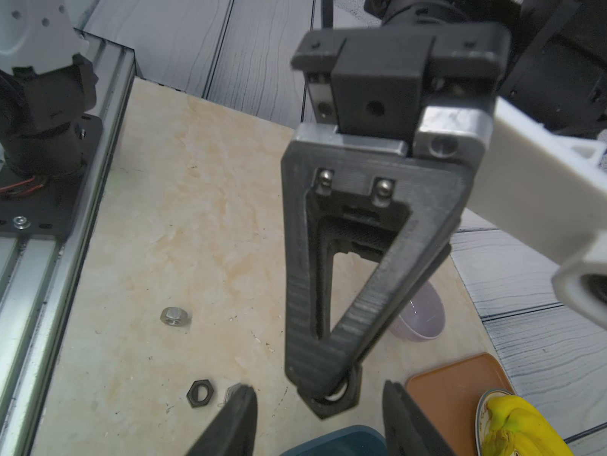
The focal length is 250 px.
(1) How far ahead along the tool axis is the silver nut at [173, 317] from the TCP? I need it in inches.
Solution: 6.2 inches
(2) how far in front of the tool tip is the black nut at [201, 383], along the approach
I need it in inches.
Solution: 4.7 inches
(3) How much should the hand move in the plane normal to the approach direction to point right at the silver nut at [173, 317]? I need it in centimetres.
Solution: 16.8 centimetres left, 10.9 centimetres down
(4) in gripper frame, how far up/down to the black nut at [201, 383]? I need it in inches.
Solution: 6.3 inches down
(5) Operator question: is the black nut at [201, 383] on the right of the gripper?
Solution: no
